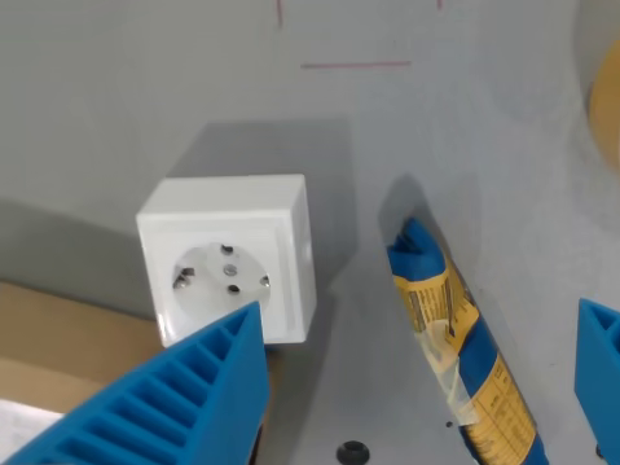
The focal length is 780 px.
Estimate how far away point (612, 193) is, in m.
0.357
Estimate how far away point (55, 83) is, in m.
0.328
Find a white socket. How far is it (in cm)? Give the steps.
Position in the image: (225, 241)
Edges: (145, 262), (312, 257)
Apparent size = √((312 − 145)² + (262 − 257)²) = 167 px
True size ≈ 7.0 cm
Depth = focal length × true size / apparent size = 780 × 7.0 / 167 = 32.7 cm
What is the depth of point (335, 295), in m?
0.376
